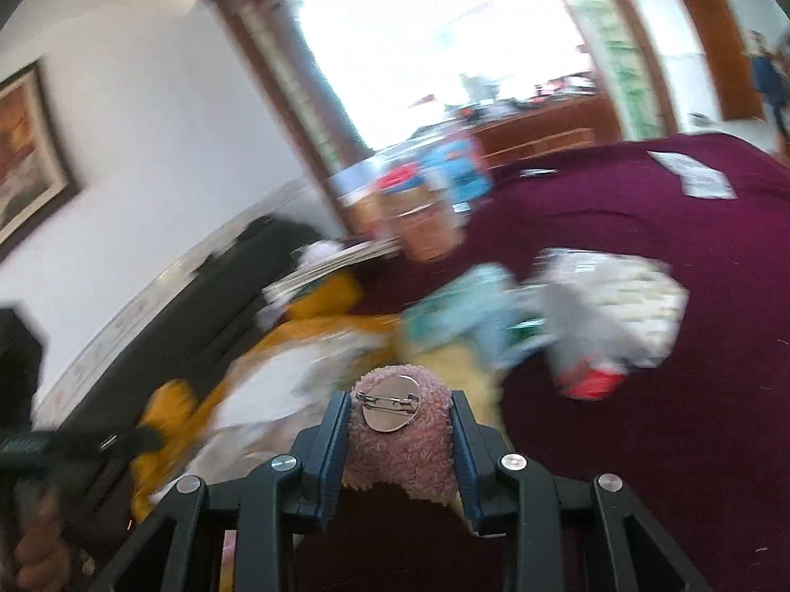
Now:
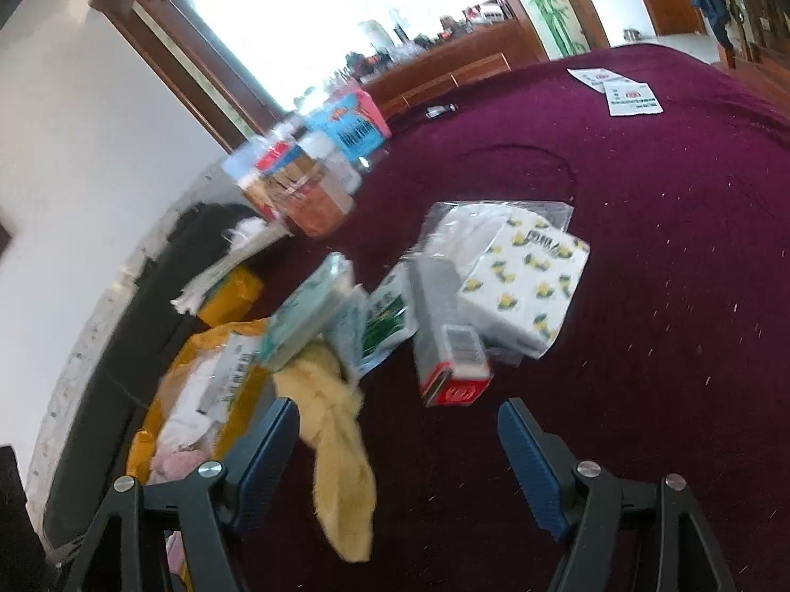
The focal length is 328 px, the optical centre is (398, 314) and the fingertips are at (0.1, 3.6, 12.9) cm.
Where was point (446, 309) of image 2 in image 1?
[584, 321]
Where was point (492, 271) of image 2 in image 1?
[619, 295]
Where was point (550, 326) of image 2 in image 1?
[665, 340]
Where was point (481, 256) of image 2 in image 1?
[606, 285]
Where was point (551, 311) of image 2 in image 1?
[665, 330]
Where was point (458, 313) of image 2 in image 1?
[597, 324]
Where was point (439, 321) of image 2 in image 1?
[581, 329]
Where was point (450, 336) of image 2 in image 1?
[591, 340]
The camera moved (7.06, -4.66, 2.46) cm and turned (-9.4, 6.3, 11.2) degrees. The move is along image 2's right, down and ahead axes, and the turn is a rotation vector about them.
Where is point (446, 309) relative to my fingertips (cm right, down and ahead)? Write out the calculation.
In image 1: (584, 321)
Lens distortion: too large to triangulate
Estimated depth ≈ 17.6 cm
Right of the camera = (x - centre x) · depth / focal length = (446 - 398) · 17.6 / 328 = 2.6 cm
Down from the camera = (y - centre y) · depth / focal length = (309 - 314) · 17.6 / 328 = -0.3 cm
From the fingertips = (right, down, depth) - fingertips = (2.6, -0.3, 17.6) - (0.1, 3.6, 12.9) = (2.5, -3.9, 4.7) cm
Is that point where the fingertips would close? no
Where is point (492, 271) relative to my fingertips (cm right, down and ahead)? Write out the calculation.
In image 1: (619, 295)
Lens distortion: too large to triangulate
Estimated depth ≈ 16.1 cm
Right of the camera ≈ 4.8 cm
Down from the camera ≈ -2.2 cm
From the fingertips = (right, down, depth) - fingertips = (4.8, -2.2, 16.1) - (0.1, 3.6, 12.9) = (4.7, -5.8, 3.2) cm
Is that point where the fingertips would close? no
